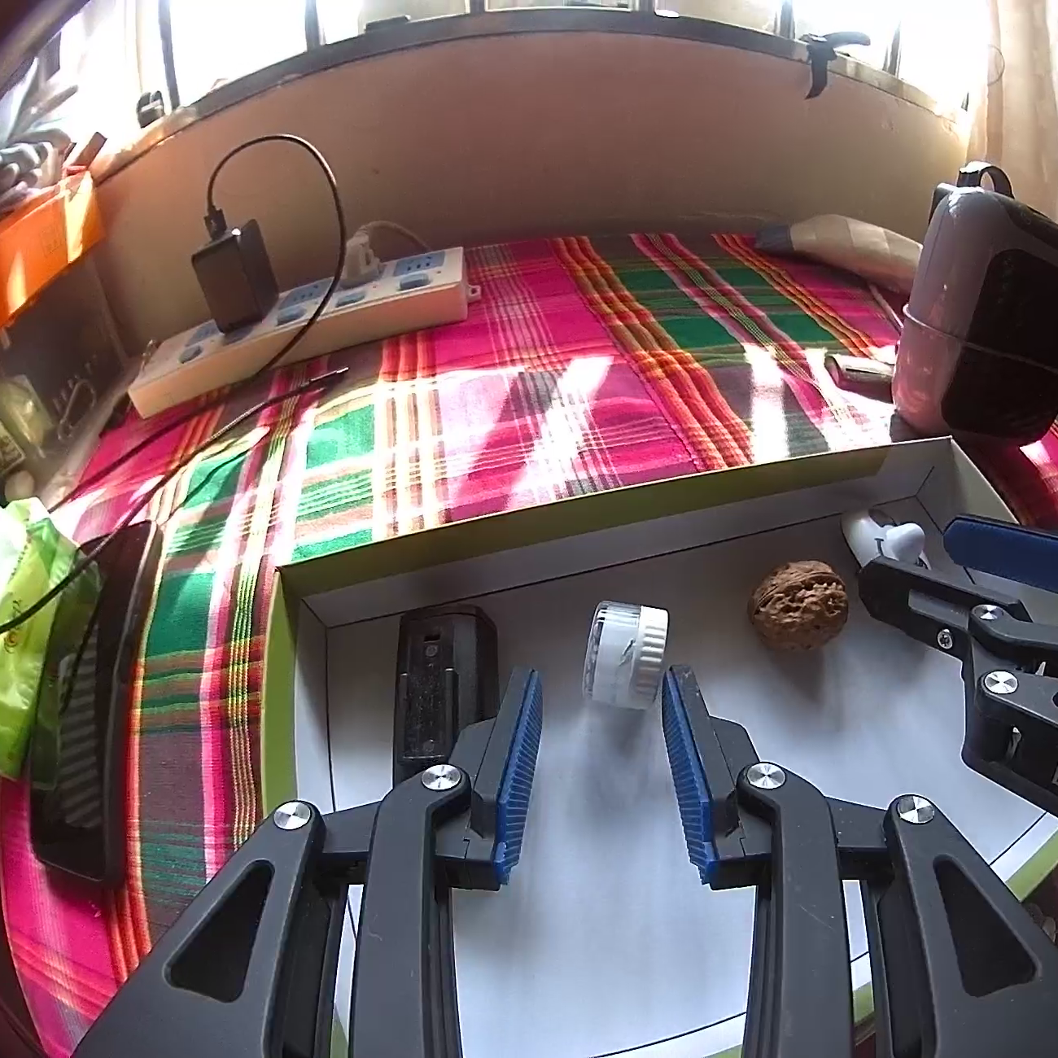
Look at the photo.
Which is horizontally closer to the image's left edge, the power strip located at <293, 318> or the walnut located at <800, 606>? Answer: The power strip.
Towing the walnut located at <800, 606> and the power strip located at <293, 318> away from the lens together, is the power strip located at <293, 318> the trailing one? Answer: No.
Does `assert z(the walnut located at <800, 606>) >= z(the power strip located at <293, 318>)` pass, with z the distance along the camera's optical axis? Answer: No.
Which side of the power strip located at <293, 318>, right or left as the camera sees it, would you poke so that it slides closer to the walnut located at <800, 606>? Answer: Left.
